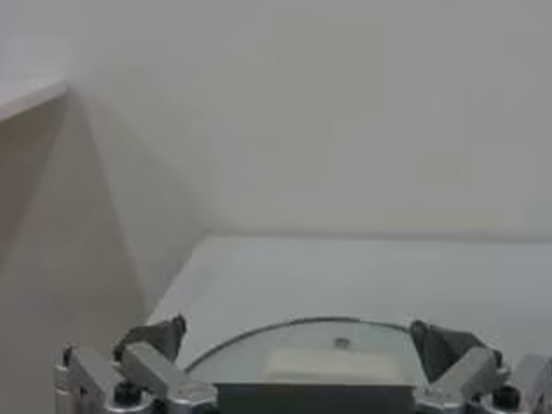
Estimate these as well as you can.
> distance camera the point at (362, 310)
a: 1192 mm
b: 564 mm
b
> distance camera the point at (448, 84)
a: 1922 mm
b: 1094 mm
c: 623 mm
c
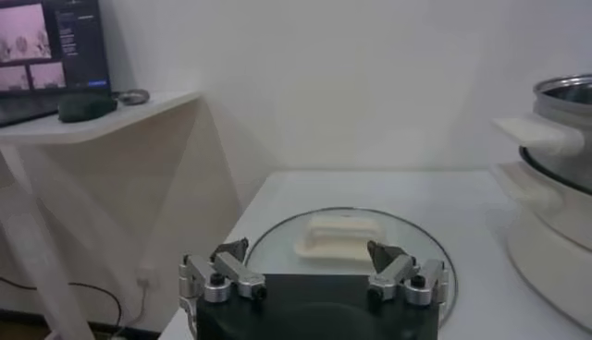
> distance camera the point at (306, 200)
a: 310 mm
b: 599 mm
b
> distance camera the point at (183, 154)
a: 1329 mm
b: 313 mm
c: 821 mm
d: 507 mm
c
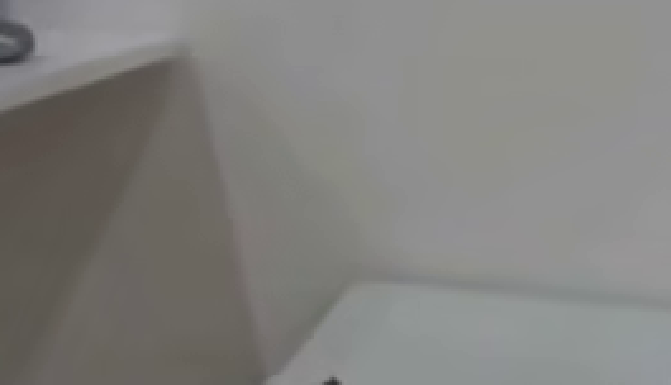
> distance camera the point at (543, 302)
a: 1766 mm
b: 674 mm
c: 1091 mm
b
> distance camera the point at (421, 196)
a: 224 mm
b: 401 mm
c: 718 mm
c
